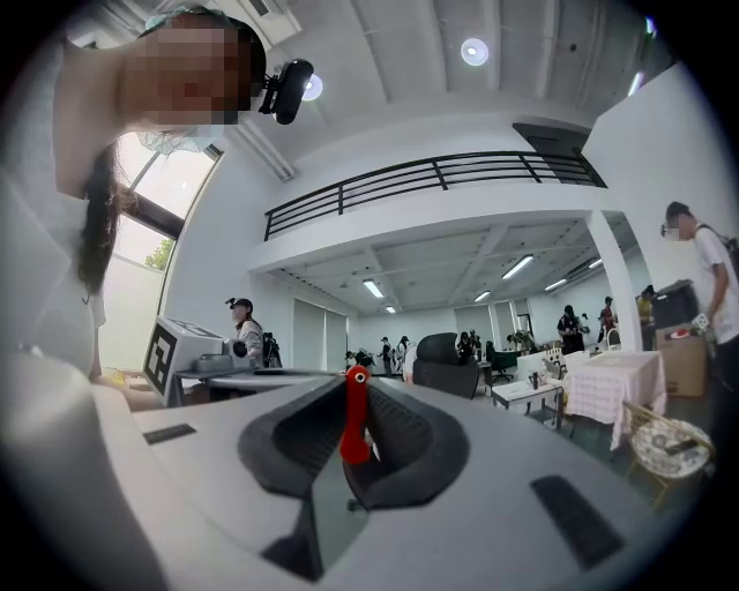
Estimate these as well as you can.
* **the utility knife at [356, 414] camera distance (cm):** 9.9
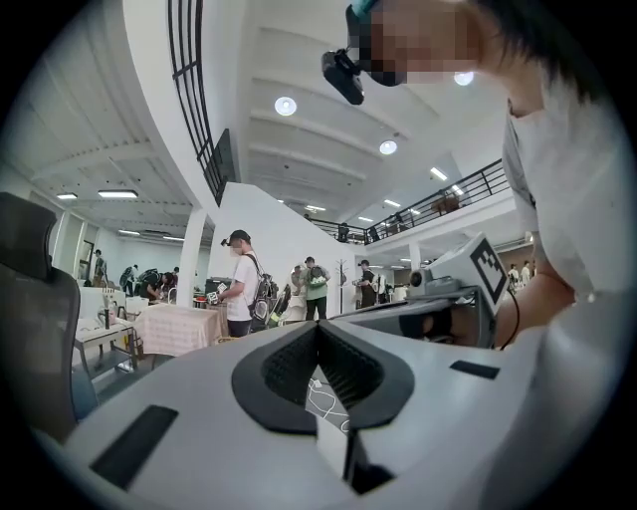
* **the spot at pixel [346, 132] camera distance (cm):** 432.2
